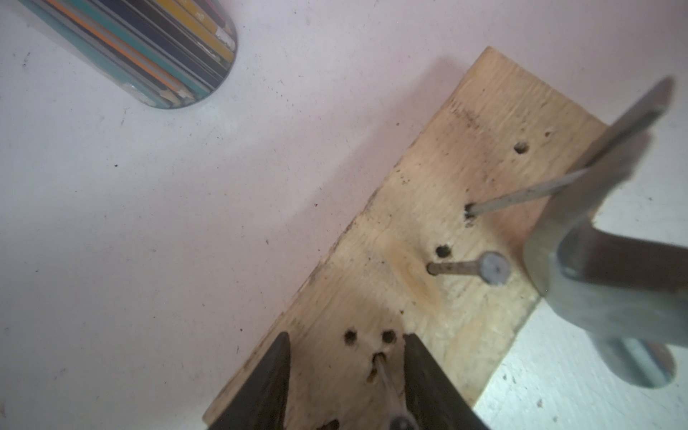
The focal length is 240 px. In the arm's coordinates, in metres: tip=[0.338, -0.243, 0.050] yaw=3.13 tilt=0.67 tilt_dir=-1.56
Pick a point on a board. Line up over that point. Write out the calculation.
Board: pixel (507, 133)
Where the gripper would land: (345, 343)
Gap right in the picture ≈ 0.076 m
Gap up in the picture ≈ 0.087 m
Picture right, in the arm's axes = (cos(yaw), sin(yaw)) = (cos(3.13), sin(3.13)) = (-1.000, 0.012)
Picture up, in the arm's axes = (-sin(yaw), cos(yaw)) = (-0.012, -1.000)
Move = gap right · picture right + gap up · picture up = 0.076 · (-1.000, 0.012) + 0.087 · (-0.012, -1.000) = (-0.077, -0.086) m
Goal = tip + move = (0.338, -0.243) + (-0.077, -0.086) = (0.261, -0.329) m
Length of the move = √((-0.077)² + (-0.086)²) = 0.115 m
Lined up to begin with (within 0.02 m)? 0.115 ≥ 0.02, so no
